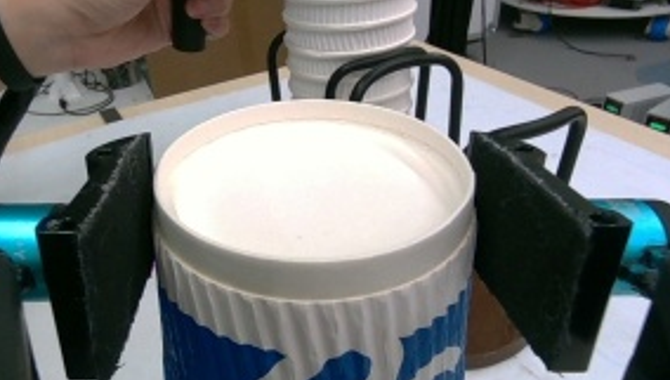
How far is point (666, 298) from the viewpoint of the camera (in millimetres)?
72

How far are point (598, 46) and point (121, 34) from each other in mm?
2642

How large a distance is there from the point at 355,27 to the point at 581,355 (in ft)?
0.739

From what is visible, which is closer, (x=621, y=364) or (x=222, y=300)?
(x=222, y=300)

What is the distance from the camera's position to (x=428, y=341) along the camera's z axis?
87mm

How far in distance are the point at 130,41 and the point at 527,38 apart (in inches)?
104.21

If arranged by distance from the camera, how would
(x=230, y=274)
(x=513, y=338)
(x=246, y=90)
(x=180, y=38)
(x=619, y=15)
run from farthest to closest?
(x=619, y=15)
(x=246, y=90)
(x=180, y=38)
(x=513, y=338)
(x=230, y=274)

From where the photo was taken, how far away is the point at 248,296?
0.076m

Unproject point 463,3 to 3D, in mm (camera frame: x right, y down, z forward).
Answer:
(325, -480, 1378)

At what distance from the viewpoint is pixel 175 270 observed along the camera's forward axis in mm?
82

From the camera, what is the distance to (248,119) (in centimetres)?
12.1

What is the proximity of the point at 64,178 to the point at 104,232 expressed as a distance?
0.418 meters

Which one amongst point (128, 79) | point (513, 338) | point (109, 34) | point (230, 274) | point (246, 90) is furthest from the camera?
point (128, 79)

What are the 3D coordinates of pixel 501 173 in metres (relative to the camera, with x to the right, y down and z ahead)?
(0.030, -0.003, 0.099)

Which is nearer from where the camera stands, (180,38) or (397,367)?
(397,367)

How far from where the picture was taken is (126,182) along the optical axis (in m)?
0.087

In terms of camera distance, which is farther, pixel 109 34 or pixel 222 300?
pixel 109 34

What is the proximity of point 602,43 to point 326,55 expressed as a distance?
2.661 meters

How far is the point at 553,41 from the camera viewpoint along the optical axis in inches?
103.12

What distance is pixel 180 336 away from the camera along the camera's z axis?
0.087 metres

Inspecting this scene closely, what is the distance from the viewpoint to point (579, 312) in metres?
0.080

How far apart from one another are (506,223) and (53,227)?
7.6 centimetres

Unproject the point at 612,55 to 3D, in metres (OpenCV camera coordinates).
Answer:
(1.204, -0.591, 2.425)
